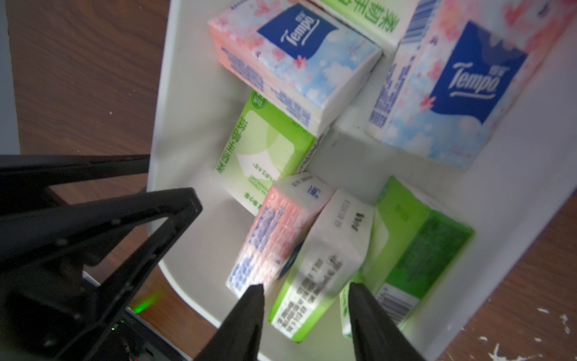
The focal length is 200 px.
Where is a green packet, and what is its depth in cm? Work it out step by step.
Location: (269, 149)
Edge pixels: (228, 138), (292, 174)
Apparent size = √((292 - 228)² + (174 - 138)²) = 73 px
Real size ≈ 5.2 cm
Depth = focal length · real size / apparent size = 200 · 5.2 / 73 = 14.2 cm
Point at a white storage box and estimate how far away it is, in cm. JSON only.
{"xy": [508, 194], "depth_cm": 8.0}
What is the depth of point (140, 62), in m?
0.195
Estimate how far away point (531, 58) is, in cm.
8.4
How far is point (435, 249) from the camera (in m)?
0.084
